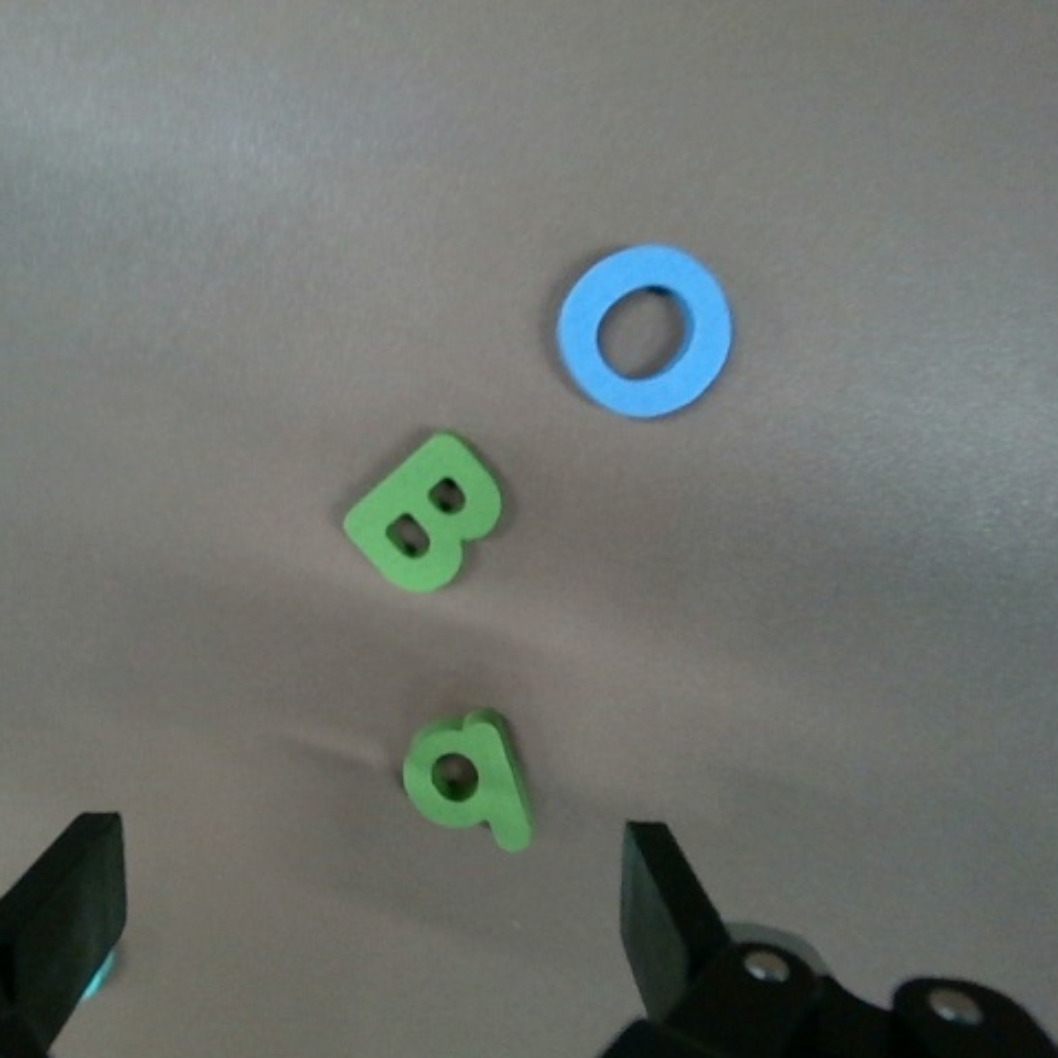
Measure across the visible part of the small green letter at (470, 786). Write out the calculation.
Real size ≈ 2.5 cm
Endpoints: (414, 802), (520, 774)
Size in the image = √((520 - 414)² + (802 - 774)²) = 110 px
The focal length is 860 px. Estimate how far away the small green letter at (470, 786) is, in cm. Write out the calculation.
Depth = focal length × real size / size in the image = 860 × 2.5 / 110 = 19.5 cm
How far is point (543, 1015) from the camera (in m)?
0.211
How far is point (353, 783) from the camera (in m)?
0.202
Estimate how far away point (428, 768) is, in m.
0.191
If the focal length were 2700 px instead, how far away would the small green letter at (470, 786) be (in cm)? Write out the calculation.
Depth = focal length × real size / size in the image = 2700 × 2.5 / 110 = 61.4 cm
